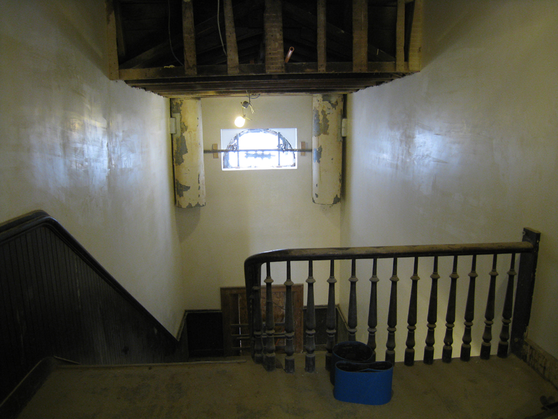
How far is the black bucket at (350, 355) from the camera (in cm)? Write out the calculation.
Endpoints: (330, 379), (374, 354)
Actual size ≈ 24.1 cm
Size in the image = sqrt((374 - 330)^2 + (379 - 354)^2) = 51 px
Focal length ≈ 380 px
Distance = focal length * actual size / size in the image = 380 * 24.1 / 51 = 179.6 cm
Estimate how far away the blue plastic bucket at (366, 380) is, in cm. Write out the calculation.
Endpoints: (334, 382), (392, 382)
Actual size ≈ 25.0 cm
Size in the image = 392 - 334 = 58 px
Distance = focal length * actual size / size in the image = 380 * 25.0 / 58 = 163.8 cm
